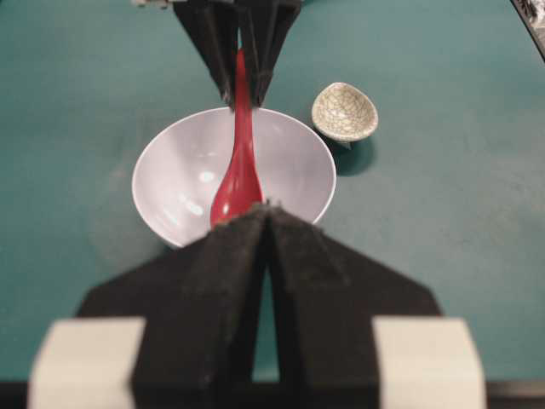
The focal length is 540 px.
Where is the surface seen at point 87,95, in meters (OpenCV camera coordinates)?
(-0.177, -0.107, 0.545)

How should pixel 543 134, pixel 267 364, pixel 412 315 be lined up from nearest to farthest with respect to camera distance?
pixel 412 315, pixel 267 364, pixel 543 134

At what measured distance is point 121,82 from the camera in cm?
56.0

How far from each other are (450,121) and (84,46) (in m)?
0.403

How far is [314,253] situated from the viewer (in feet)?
0.269

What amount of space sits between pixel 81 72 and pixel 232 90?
0.335 metres

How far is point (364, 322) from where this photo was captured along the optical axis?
0.200 feet

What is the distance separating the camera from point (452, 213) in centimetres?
43.7

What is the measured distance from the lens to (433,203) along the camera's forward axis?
445 mm

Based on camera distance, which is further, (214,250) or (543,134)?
(543,134)

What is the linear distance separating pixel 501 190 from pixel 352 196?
0.127 metres

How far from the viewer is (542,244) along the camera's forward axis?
0.415 meters

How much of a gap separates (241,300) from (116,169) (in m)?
0.419

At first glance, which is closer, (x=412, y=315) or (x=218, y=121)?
(x=412, y=315)

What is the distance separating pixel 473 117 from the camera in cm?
52.1

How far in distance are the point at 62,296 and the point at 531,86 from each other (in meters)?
0.489

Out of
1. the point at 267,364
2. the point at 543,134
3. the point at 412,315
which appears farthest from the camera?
the point at 543,134

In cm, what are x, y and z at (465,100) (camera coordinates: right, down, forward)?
(20.2, -10.0, 53.8)

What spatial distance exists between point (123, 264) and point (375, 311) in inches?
14.21

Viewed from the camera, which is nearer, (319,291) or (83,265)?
(319,291)

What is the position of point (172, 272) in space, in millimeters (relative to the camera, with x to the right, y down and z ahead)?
(-12, 10, 75)

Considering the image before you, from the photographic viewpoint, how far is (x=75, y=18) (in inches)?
25.59

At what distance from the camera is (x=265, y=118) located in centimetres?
44.2
